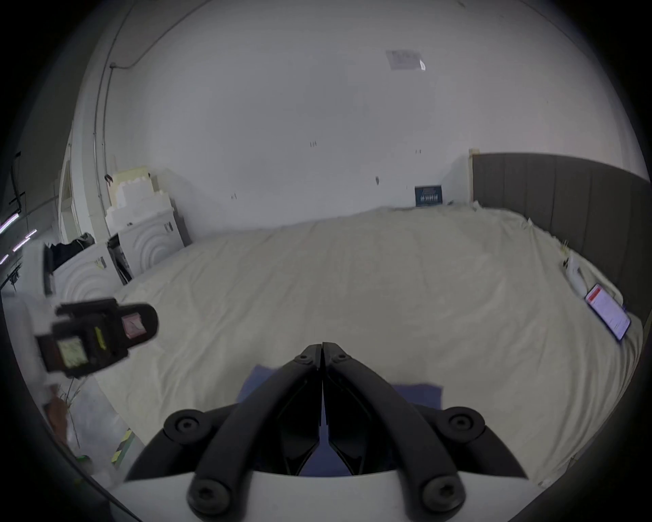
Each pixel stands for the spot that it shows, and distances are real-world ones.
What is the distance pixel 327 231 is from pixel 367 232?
18.3 cm

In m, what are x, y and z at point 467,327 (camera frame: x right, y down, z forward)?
(0.225, 0.105, 0.244)

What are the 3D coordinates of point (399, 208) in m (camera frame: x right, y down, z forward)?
(0.406, -0.298, 1.006)

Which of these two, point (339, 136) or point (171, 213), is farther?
point (171, 213)

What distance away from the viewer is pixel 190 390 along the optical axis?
21.3 cm

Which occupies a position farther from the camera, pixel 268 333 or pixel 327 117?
pixel 327 117

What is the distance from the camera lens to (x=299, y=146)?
3.357ft

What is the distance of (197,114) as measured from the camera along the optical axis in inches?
37.83

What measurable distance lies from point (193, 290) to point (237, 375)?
413mm

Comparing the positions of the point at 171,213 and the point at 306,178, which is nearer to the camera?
the point at 306,178

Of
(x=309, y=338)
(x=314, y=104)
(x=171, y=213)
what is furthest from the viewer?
(x=171, y=213)

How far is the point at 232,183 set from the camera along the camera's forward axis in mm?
1188

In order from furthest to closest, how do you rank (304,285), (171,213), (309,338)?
(171,213) → (304,285) → (309,338)

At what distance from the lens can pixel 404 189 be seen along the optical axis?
3.385ft

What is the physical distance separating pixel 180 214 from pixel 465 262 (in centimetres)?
195.5

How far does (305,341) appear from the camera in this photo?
298 mm

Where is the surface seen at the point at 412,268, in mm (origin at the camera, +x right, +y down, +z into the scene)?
(199, 16, 422)

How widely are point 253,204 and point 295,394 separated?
1.345 m

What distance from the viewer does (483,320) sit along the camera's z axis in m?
0.242

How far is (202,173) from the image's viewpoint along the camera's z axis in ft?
3.884

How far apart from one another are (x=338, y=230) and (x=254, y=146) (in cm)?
83.8

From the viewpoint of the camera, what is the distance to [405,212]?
877 mm

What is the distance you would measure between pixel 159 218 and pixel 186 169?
0.453 metres
